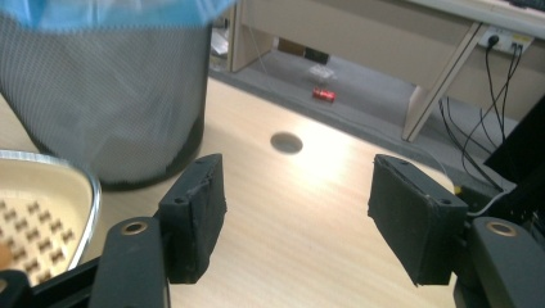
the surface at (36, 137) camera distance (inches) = 10.6
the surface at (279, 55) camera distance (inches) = 80.3
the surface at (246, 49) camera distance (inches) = 71.5
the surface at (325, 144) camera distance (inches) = 16.8
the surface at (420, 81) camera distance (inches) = 54.1
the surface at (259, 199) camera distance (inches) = 13.1
